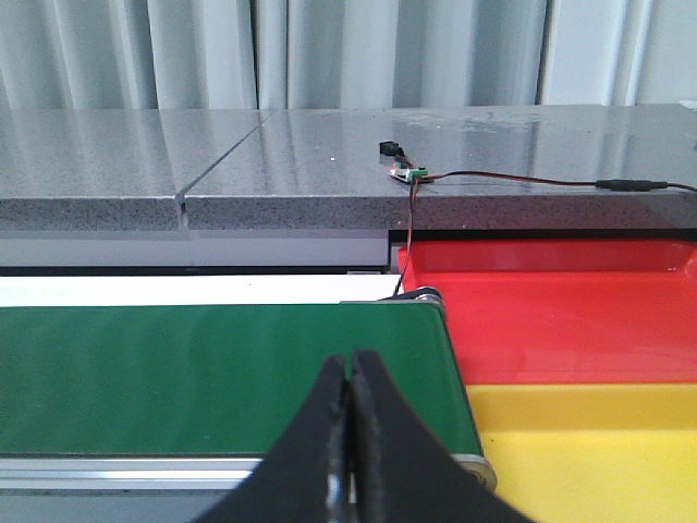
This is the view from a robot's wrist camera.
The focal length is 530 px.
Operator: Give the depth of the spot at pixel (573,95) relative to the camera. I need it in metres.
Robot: 1.143
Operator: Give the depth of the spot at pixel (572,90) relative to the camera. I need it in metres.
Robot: 1.140
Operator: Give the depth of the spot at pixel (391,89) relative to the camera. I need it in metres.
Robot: 1.163
